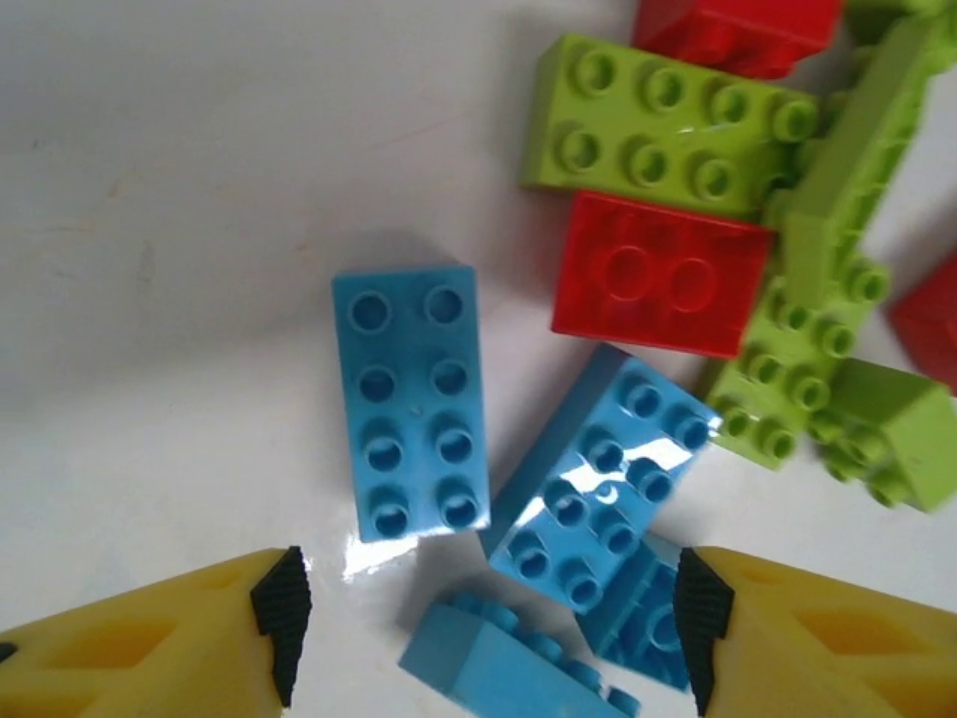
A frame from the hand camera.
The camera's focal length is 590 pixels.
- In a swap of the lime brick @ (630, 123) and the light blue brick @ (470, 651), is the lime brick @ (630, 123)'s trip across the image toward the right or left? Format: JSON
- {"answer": "left"}
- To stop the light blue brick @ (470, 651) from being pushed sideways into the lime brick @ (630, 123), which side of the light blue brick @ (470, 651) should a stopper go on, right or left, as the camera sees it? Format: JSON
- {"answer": "right"}
